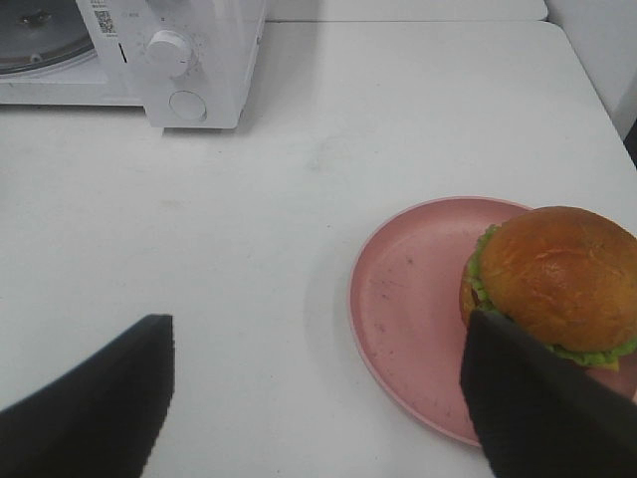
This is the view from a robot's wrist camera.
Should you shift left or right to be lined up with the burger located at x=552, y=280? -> right
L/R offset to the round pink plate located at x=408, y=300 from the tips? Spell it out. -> right: eight centimetres
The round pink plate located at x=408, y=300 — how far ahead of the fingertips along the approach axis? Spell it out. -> twenty-four centimetres
